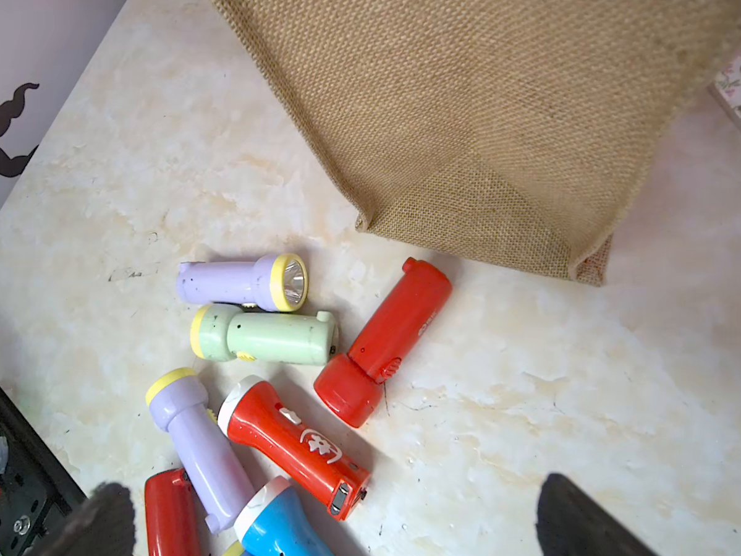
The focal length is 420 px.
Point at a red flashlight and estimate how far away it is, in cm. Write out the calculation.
Position in the image: (356, 373)
Edges: (332, 410), (439, 270)
Apparent size = √((439 − 332)² + (410 − 270)²) = 176 px
Real size ≈ 12.0 cm
Distance from the camera = focal length × real size / apparent size = 420 × 12.0 / 176 = 28.6 cm
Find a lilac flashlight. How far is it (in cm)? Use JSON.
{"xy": [269, 283], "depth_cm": 33.5}
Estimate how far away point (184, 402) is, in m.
0.343
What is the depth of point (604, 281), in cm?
29.0
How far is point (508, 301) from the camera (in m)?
0.309
